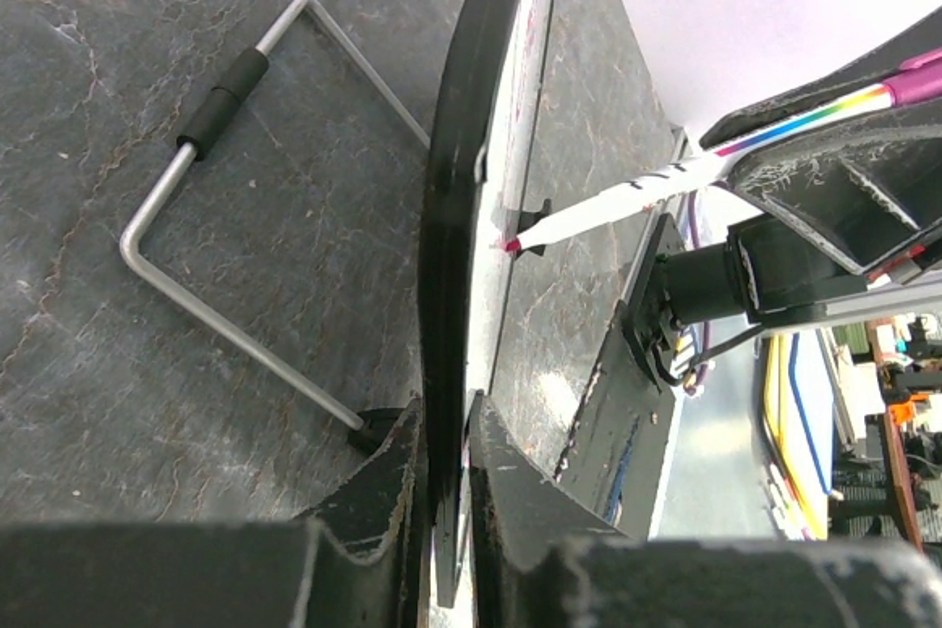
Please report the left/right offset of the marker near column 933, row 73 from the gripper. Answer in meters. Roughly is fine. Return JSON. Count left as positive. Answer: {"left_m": -0.15}
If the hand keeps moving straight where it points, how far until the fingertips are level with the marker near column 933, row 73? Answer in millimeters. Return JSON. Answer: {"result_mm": 104}
